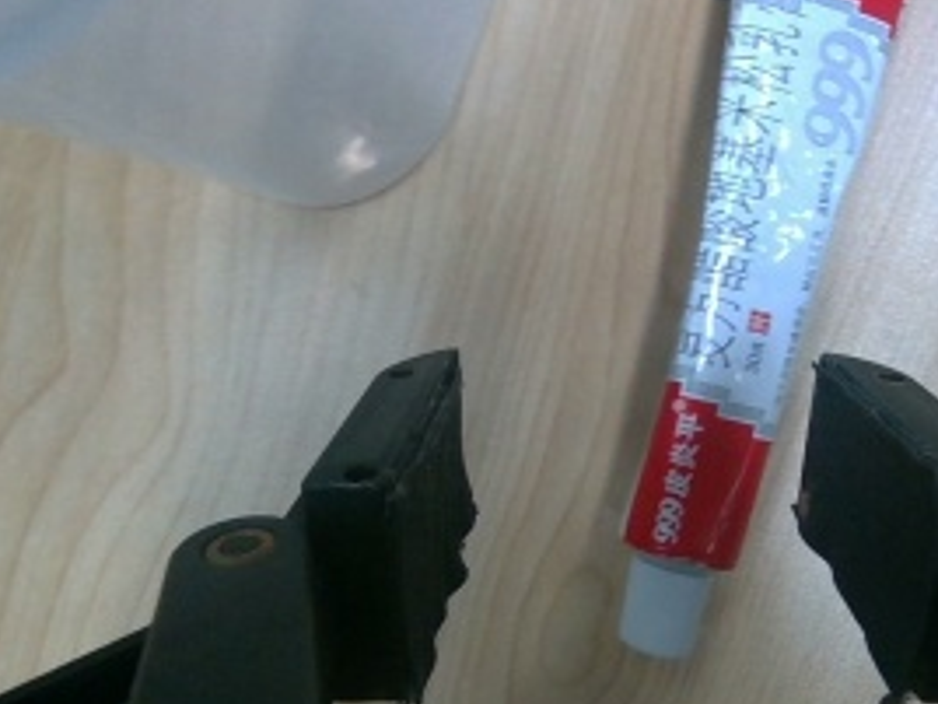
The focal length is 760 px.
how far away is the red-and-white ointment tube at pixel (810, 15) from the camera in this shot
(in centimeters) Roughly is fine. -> 13 centimeters.
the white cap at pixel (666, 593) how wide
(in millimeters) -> 13 millimeters.
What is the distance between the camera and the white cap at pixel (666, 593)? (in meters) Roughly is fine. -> 0.13 meters.
